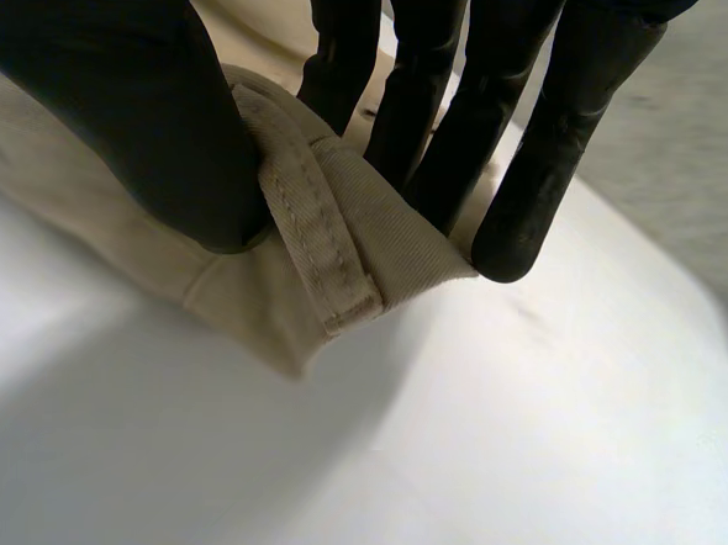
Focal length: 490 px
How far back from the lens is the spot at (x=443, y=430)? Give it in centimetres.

19.7 centimetres.

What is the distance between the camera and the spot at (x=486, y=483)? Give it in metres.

0.192 metres.

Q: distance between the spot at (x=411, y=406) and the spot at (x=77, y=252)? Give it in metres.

0.135 metres.

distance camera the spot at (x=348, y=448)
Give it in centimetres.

16.9 centimetres.

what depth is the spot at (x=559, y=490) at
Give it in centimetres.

21.3 centimetres.

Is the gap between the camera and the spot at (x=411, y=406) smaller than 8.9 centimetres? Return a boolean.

False

